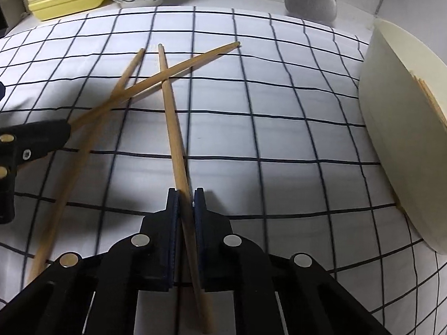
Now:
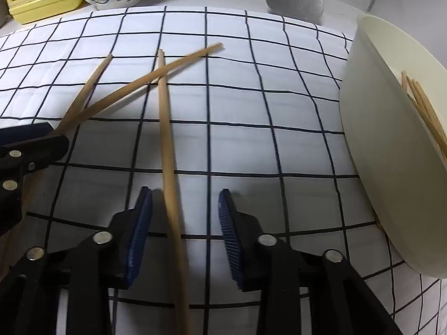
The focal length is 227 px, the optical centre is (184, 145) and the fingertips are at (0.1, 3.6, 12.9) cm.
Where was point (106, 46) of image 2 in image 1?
[140, 42]
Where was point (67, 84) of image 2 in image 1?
[104, 76]
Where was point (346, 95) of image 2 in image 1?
[366, 93]
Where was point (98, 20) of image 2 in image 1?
[128, 17]
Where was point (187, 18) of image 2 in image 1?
[216, 19]
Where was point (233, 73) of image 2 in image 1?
[265, 71]
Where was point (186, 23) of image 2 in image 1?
[216, 23]
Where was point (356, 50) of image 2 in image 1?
[374, 53]
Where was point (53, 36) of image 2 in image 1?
[81, 32]
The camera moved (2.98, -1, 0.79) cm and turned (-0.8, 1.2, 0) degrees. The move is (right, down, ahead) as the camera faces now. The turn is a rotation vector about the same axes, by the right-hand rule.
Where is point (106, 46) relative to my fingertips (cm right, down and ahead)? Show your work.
Match in image 1: (140, 42)
Lens distortion: too large to triangulate
Depth ~ 21.1 cm
Right of the camera ~ -8.1 cm
Down from the camera ~ -10.3 cm
Offset = (right, down, depth) - fingertips = (-8.1, -10.3, 21.1) - (0.1, 3.6, 12.9) = (-8.2, -13.9, 8.2) cm
Between the fingers? no
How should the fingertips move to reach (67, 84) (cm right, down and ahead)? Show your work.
Match in image 1: (104, 76)
Lens distortion: too large to triangulate
Depth ~ 18.1 cm
Right of the camera ~ -10.6 cm
Down from the camera ~ -5.5 cm
Offset = (right, down, depth) - fingertips = (-10.6, -5.5, 18.1) - (0.1, 3.6, 12.9) = (-10.7, -9.1, 5.2) cm
Between the fingers? no
